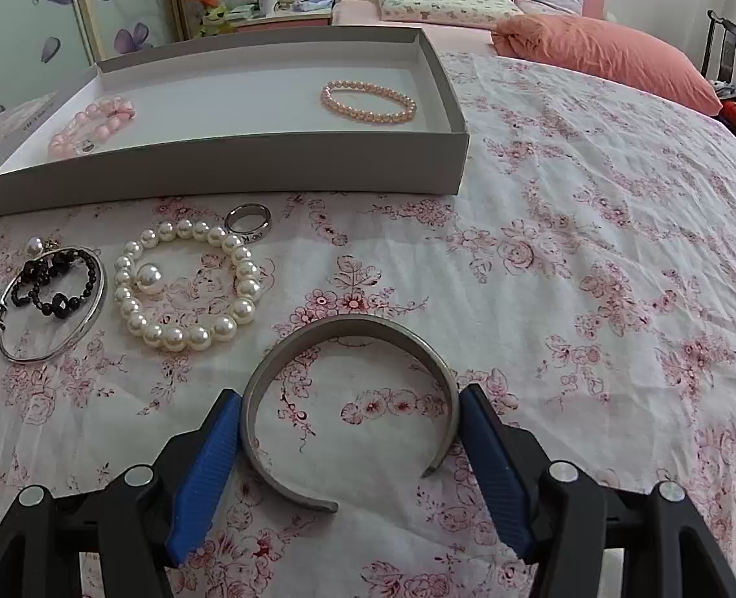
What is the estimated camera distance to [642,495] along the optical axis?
67 millimetres

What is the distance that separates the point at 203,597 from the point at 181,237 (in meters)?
0.15

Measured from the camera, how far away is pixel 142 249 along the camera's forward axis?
163 millimetres

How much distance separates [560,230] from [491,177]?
48mm

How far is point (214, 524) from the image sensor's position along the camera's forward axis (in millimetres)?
98

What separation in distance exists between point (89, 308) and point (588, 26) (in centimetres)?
134.5

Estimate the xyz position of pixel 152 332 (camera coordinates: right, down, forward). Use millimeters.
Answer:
(-78, 13, 131)

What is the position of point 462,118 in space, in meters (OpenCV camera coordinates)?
(0.045, -0.085, 0.171)

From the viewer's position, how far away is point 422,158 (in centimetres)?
16.9

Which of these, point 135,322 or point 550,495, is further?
point 135,322

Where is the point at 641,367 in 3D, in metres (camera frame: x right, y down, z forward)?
(0.109, 0.027, 0.131)

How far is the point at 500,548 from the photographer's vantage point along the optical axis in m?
0.10

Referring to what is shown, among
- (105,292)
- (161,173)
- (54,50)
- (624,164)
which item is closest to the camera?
(105,292)

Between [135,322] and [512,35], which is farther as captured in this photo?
[512,35]

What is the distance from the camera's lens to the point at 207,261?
161mm

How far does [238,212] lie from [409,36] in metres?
0.24

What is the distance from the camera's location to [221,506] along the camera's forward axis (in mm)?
102

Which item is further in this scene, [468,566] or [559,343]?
[559,343]

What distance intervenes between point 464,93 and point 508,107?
0.04 metres

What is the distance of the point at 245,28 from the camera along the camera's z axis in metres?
1.51

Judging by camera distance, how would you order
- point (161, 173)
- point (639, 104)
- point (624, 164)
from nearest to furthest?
point (161, 173) < point (624, 164) < point (639, 104)

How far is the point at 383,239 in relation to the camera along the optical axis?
0.554ft

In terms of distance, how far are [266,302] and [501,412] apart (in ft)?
0.31
